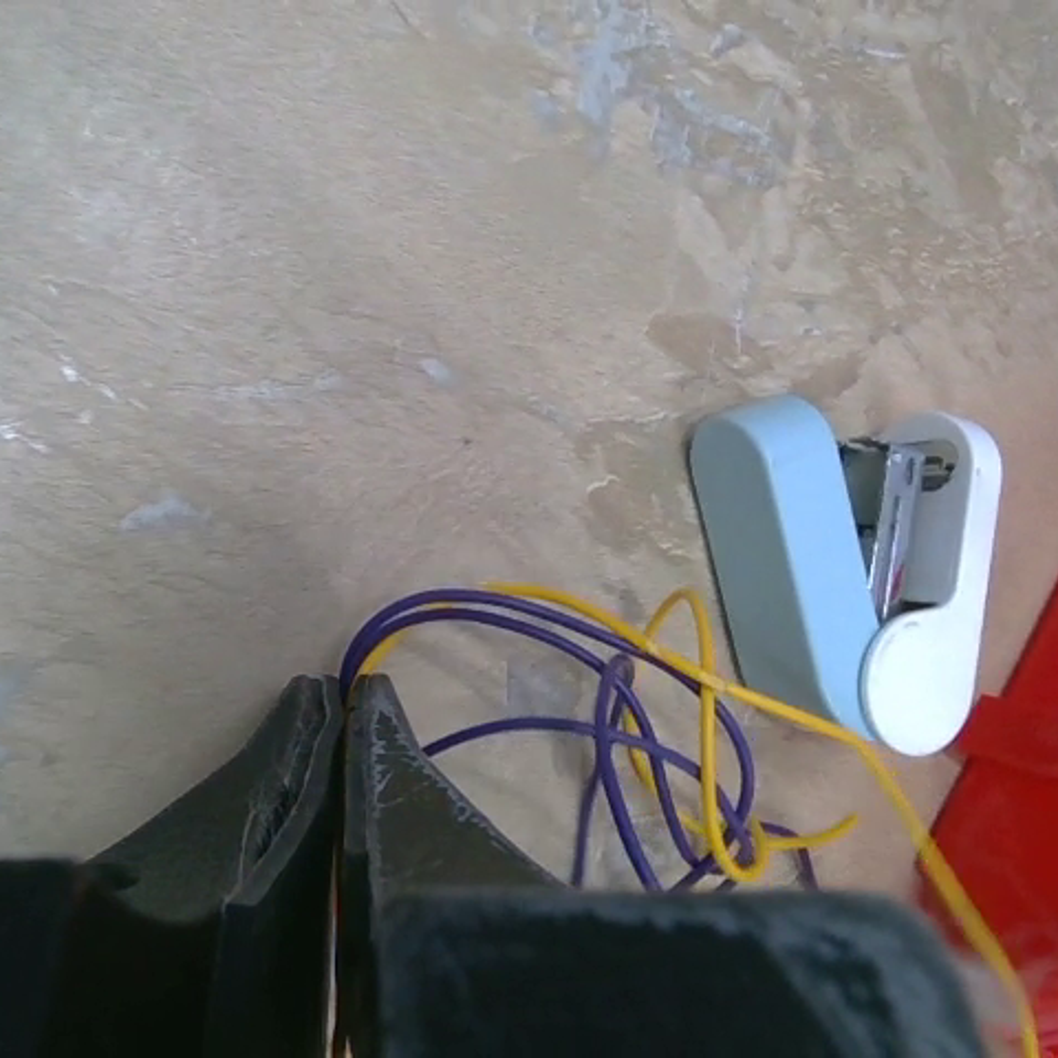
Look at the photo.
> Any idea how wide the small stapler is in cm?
4.9
